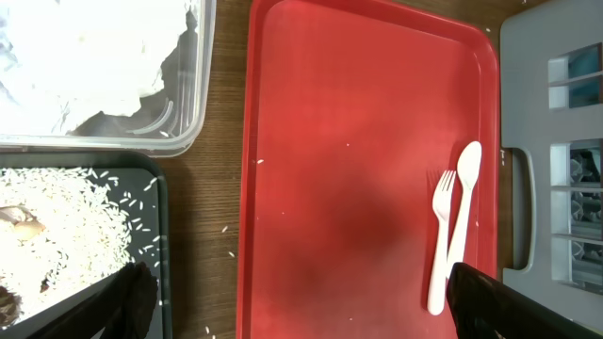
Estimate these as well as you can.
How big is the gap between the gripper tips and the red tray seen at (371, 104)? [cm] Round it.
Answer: 25
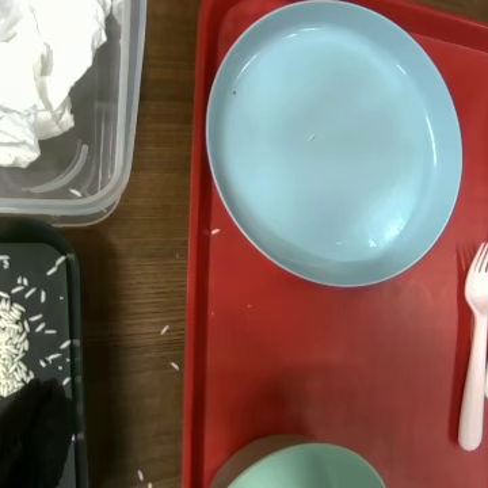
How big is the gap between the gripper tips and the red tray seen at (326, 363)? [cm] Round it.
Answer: 21
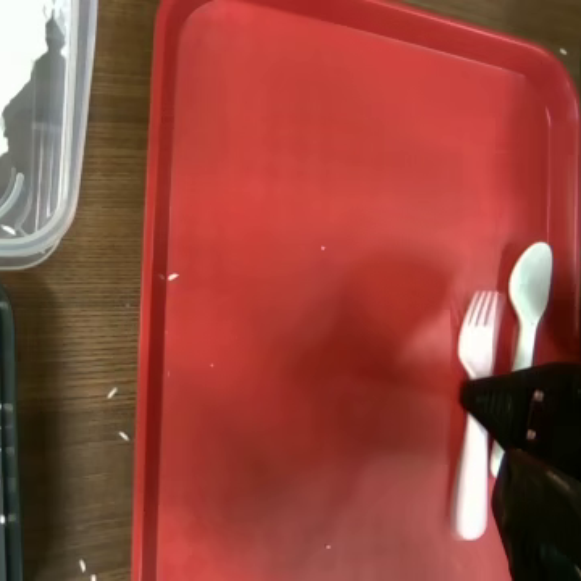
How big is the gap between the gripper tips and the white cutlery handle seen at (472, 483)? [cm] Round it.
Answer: 29
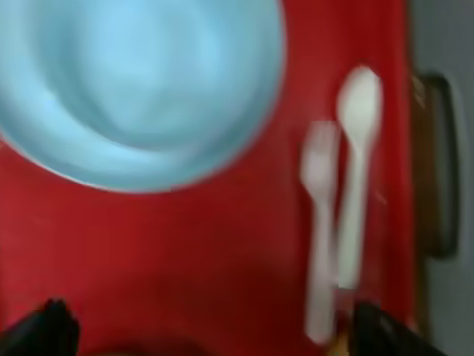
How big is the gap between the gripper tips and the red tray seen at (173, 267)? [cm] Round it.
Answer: 18
